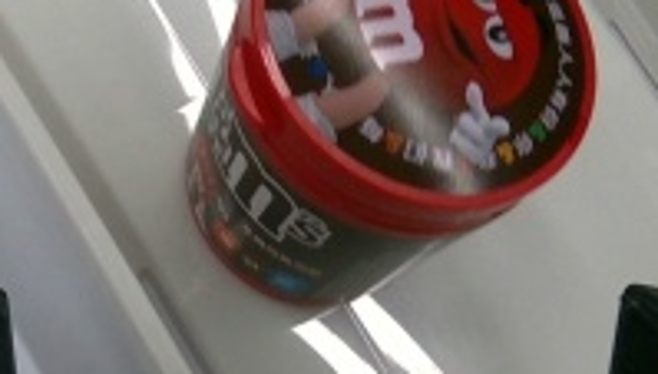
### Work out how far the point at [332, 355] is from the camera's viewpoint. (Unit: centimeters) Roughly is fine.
Around 18 cm.

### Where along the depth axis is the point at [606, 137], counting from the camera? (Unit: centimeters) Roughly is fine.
Around 24 cm.

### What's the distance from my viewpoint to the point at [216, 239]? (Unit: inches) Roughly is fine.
Around 7 in.

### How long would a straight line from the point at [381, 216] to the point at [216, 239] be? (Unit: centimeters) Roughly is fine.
Around 6 cm.

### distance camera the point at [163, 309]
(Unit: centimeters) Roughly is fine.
Around 17 cm.

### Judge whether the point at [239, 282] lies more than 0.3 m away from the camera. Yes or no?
No.

